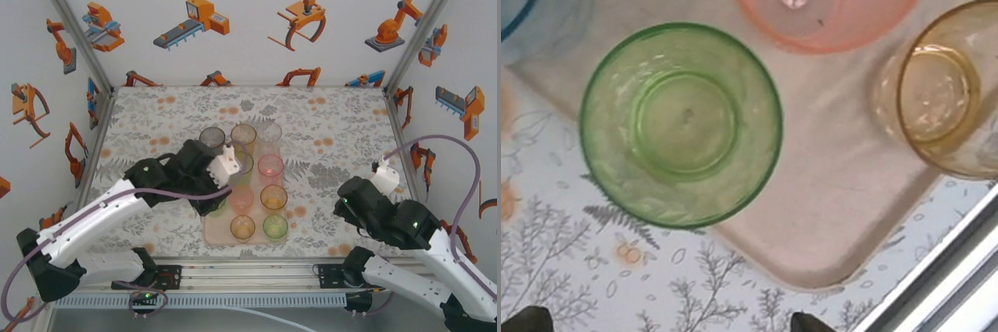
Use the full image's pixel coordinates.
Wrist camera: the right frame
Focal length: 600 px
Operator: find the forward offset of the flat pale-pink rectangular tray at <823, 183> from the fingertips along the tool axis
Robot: around 163 millimeters
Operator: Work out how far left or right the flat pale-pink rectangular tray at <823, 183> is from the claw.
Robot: right: 86 millimeters
